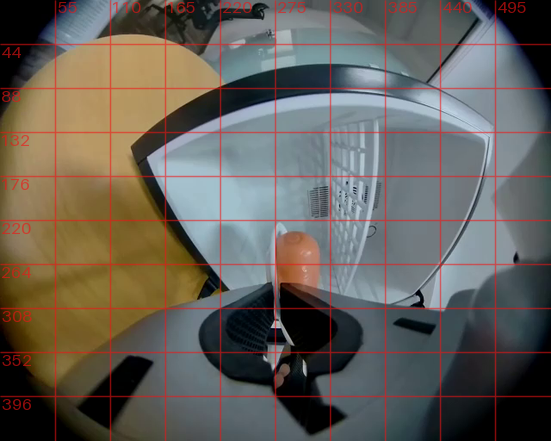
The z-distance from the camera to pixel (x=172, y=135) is 3.0 inches.
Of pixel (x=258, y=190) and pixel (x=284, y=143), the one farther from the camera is pixel (x=258, y=190).
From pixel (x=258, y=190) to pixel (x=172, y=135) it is 9.5 inches.
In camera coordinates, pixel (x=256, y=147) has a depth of 10.2 inches.
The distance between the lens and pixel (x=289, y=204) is 13.2 inches.
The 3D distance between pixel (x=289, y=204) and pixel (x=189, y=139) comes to 10.9 inches.
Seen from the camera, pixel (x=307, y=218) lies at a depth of 14.1 inches.
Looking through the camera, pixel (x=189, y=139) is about 3.1 inches away.
